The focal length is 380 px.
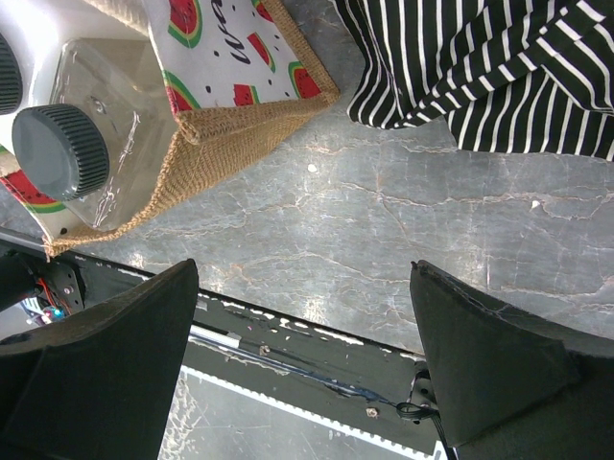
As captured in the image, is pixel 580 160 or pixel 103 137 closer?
pixel 103 137

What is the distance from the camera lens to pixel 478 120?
8.84 inches

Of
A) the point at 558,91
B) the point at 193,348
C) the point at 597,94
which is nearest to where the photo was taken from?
the point at 597,94

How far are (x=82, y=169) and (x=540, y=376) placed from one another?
149 millimetres

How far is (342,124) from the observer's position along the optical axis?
273 mm

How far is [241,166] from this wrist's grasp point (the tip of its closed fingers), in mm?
127

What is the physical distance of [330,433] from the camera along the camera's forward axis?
1.330 ft

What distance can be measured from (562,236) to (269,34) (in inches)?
9.25

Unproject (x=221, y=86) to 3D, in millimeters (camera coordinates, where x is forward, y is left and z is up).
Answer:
(169, 39, 66)

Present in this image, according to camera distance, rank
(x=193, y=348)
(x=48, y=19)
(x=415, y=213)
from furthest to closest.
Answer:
1. (x=193, y=348)
2. (x=415, y=213)
3. (x=48, y=19)

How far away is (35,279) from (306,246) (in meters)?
0.390

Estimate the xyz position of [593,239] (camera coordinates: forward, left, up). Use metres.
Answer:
(0.241, -0.186, -0.005)

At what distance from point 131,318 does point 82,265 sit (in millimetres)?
431

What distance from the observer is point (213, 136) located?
149 mm

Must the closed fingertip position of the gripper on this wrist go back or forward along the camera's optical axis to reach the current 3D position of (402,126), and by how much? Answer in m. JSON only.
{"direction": "forward", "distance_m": 0.078}

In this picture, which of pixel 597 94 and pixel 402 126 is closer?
pixel 597 94

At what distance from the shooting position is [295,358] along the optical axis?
1.259 feet

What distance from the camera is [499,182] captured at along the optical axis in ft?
0.815

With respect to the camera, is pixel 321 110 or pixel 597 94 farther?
pixel 321 110

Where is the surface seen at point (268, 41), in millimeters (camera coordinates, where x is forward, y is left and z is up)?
(233, 24, 118)

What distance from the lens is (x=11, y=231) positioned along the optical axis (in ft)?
1.601

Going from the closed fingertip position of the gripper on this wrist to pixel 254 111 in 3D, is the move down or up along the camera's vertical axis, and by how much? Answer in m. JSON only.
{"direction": "up", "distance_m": 0.075}

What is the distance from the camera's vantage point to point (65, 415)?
68 millimetres

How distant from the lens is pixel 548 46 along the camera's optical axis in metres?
0.174

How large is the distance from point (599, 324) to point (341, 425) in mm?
257

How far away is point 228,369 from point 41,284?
0.919 feet

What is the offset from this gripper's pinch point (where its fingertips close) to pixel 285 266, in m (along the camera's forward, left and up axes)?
(0.195, 0.018, -0.016)
